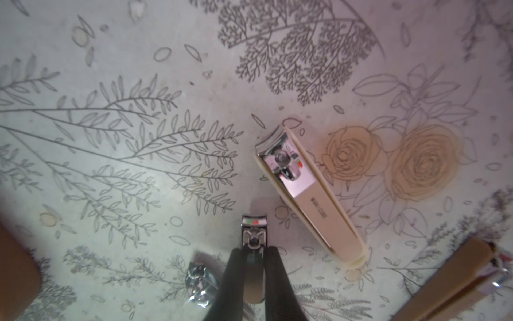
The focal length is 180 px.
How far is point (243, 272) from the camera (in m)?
0.079
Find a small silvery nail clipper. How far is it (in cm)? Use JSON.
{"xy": [253, 230], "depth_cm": 9.4}
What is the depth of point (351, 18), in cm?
7.5
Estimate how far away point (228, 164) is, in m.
0.088
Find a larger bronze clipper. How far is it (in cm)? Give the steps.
Pixel: (308, 191)
Opposite edges: (295, 212), (330, 188)
Span in pixels = √((330 − 295)² + (212 − 188)²) = 42 px
Physical span ≈ 1.9 cm
Distance from the camera = focal length × physical span ÷ span in pixels = 180 × 1.9 ÷ 42 = 8.1 cm
